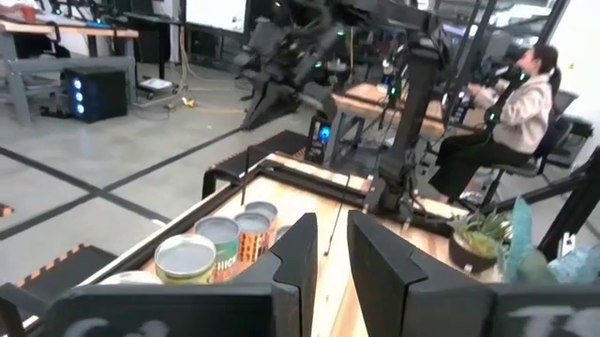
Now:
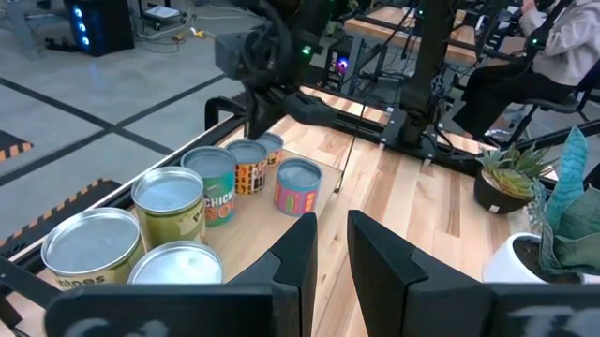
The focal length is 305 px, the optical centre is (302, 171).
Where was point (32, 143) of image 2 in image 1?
[13, 208]
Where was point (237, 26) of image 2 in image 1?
[226, 97]
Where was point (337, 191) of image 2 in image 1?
[326, 254]
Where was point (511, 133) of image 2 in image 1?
[483, 195]
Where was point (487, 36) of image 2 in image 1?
[452, 109]
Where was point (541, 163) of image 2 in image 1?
[503, 225]
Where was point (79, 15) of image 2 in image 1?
[77, 86]
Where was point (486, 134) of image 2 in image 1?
[460, 196]
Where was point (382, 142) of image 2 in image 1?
[364, 208]
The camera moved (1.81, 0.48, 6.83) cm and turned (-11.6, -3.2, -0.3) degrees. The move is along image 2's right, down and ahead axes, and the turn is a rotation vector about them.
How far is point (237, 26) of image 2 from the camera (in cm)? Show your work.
Same point in image 1: (226, 97)
Lens distortion: small
Without the rotation = (226, 97) rotated by (11.6, 3.2, 0.3) degrees = (240, 28)
Parallax in x = 240 − 237 = 3 px, too small to triangulate
Estimated depth ≈ 449.9 cm
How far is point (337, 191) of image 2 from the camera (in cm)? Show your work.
Same point in image 1: (326, 254)
Lens distortion: small
Without the rotation = (326, 254) rotated by (11.6, 3.2, 0.3) degrees = (342, 191)
Parallax in x = 342 − 337 = 5 px, too small to triangulate
Estimated depth ≈ 56.3 cm
